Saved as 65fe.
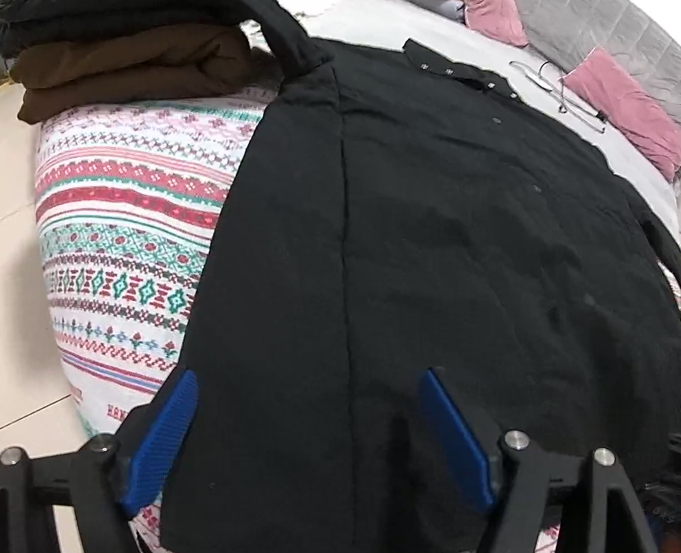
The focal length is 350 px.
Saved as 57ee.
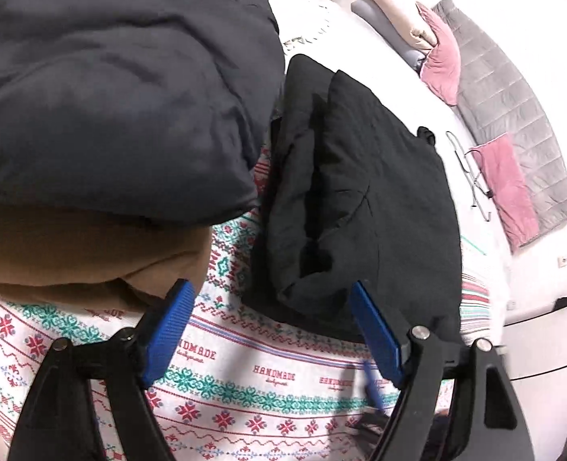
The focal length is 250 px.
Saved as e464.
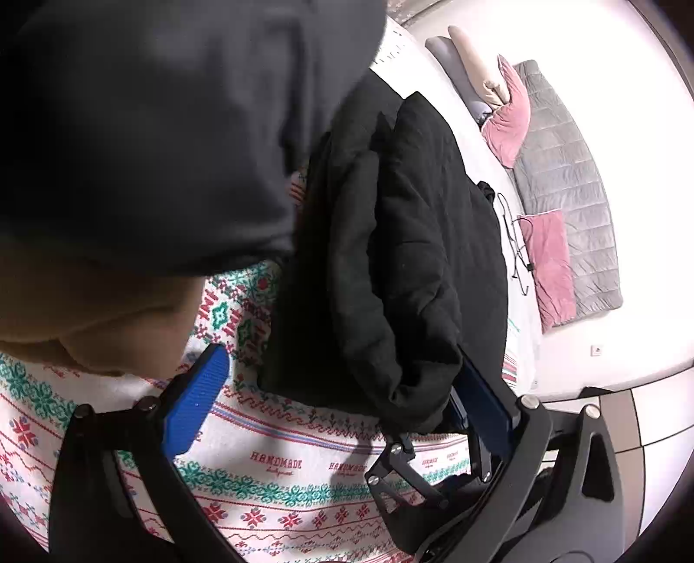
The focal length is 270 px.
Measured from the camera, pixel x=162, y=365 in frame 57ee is 66 mm away.
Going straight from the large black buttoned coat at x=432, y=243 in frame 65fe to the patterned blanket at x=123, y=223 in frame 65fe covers 204 mm.
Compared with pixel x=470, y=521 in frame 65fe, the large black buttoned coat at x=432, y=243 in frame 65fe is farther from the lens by 117 mm.
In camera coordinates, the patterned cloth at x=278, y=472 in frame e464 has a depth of 119 mm.
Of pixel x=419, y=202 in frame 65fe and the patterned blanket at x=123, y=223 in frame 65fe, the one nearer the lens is the patterned blanket at x=123, y=223 in frame 65fe.
